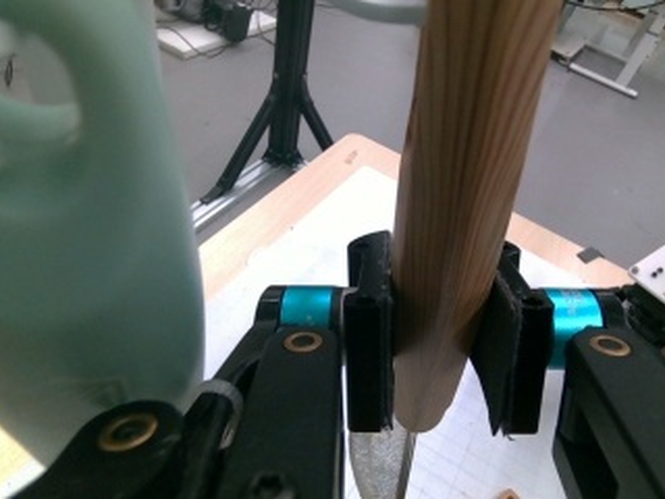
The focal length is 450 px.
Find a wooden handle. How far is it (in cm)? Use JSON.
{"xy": [485, 38], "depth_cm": 5.7}
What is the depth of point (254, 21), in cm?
230.5
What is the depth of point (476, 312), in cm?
9.0
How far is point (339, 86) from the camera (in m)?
2.207
